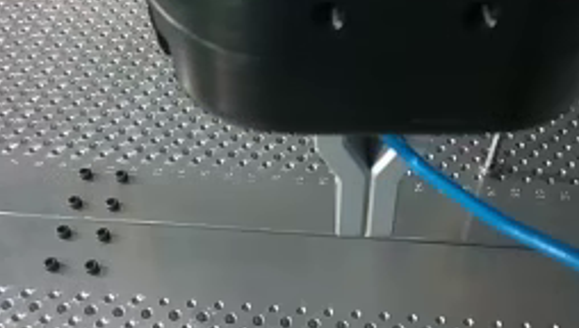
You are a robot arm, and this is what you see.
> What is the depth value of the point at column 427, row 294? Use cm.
50 centimeters
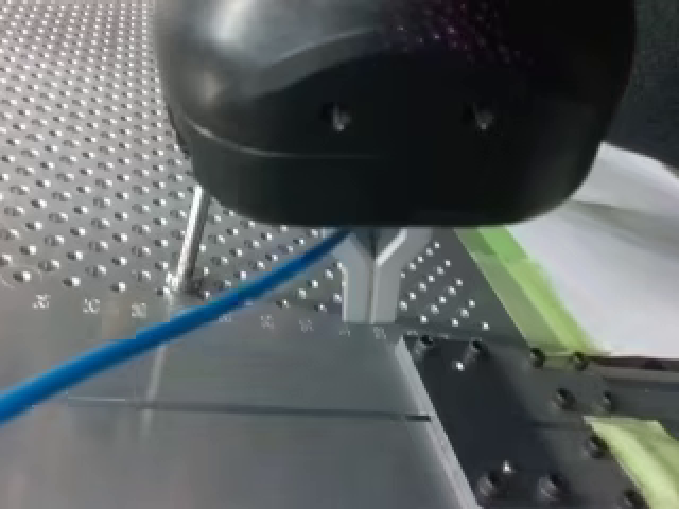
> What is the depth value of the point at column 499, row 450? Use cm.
28 centimeters
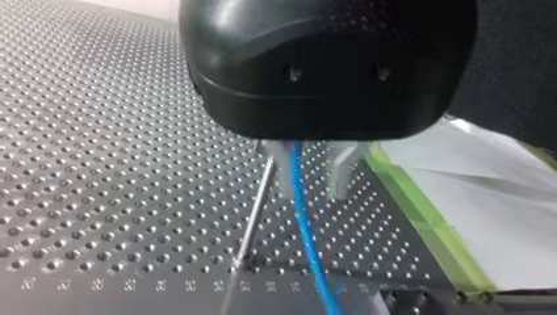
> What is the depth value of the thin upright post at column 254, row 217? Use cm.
29 centimeters
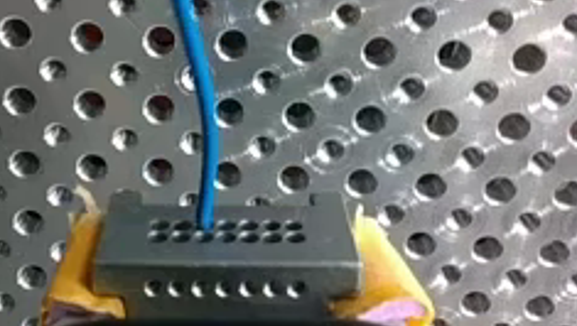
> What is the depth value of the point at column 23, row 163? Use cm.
22 centimeters
